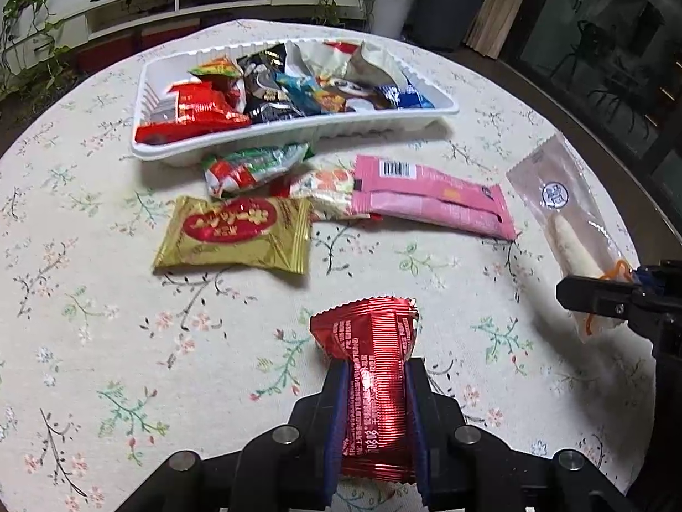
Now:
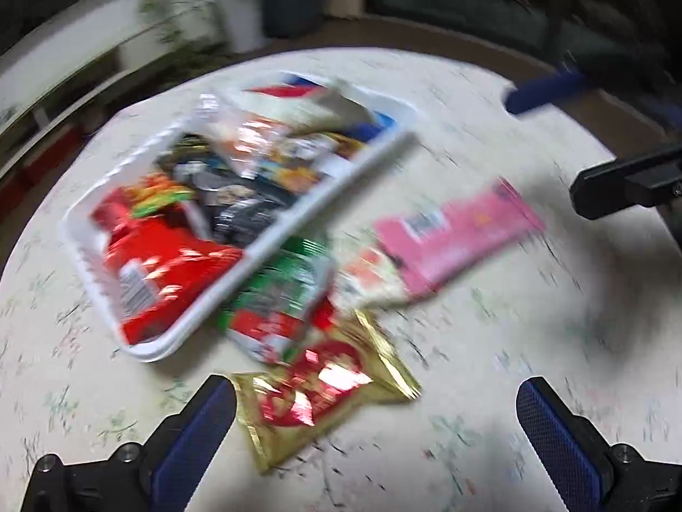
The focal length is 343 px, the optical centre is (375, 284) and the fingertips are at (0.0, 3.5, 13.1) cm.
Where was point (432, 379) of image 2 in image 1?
[325, 283]
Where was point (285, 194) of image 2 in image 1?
[311, 110]
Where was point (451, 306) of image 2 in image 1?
[383, 243]
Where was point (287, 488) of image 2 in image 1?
[161, 293]
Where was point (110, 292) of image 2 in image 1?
[148, 116]
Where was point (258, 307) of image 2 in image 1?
[235, 163]
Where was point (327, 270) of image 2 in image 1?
[300, 163]
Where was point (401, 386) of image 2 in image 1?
[292, 260]
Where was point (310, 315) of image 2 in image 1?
[265, 183]
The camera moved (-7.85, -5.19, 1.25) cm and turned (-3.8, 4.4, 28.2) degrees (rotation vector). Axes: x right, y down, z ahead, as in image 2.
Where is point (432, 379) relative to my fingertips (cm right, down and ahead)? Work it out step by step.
Match in image 1: (325, 283)
Lens distortion: small
Corrected for the turn = (325, 283) rotated by (3.8, -4.4, -28.2) degrees = (299, 291)
Disparity in x = 299 - 432 = -133 px
Pixels from centre = 299 - 375 = -76 px
Depth = (focal length * move right - pixels from centre * move ahead) / disparity = (343 * (-7.85) - (-76) * 1.25) / (-133) = (-2692.55 - (-95)) / (-133) = -2597.55 / (-133) = 19.5 cm
Right of the camera ~ 3.4 cm
Down from the camera ~ 5.6 cm
From the fingertips = (right, down, depth) - fingertips = (3.4, 5.6, 19.5) - (0.0, 3.5, 13.1) = (3.4, 2.1, 6.4) cm
Between the fingers? no
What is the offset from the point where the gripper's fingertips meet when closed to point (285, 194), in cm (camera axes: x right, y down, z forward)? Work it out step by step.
Match in image 1: (311, 110)
Lens distortion: too large to triangulate
Depth by eye ~ 23.7 cm
Right of the camera ~ -6.5 cm
Down from the camera ~ -6.5 cm
From the fingertips = (right, down, depth) - fingertips = (-6.5, -6.5, 23.7) - (0.0, 3.5, 13.1) = (-6.5, -10.0, 10.6) cm
Between the fingers? no
